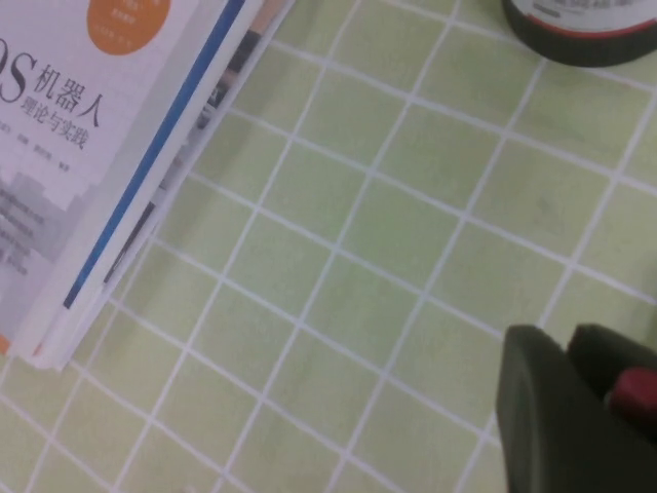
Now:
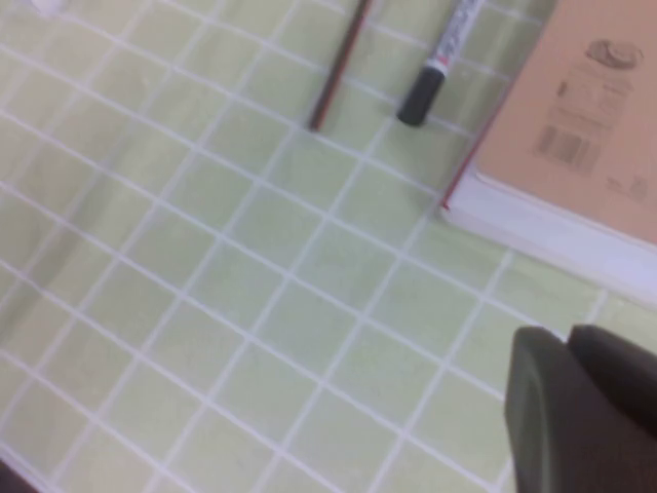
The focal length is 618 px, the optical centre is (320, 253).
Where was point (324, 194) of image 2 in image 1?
out of view
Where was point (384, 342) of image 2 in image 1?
out of view
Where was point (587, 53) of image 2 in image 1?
out of view
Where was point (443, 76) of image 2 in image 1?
out of view
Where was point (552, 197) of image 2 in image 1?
out of view
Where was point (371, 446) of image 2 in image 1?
out of view
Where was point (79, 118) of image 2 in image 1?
out of view
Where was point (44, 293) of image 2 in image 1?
out of view
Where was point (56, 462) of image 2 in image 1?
out of view
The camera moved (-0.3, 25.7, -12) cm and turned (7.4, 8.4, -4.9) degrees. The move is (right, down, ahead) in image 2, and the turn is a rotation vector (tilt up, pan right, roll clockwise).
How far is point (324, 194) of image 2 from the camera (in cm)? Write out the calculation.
In image 1: out of view, so can't triangulate
Depth ≈ 35.2 cm
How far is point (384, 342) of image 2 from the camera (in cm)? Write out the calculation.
In image 1: out of view, so can't triangulate
Depth ≈ 31.9 cm
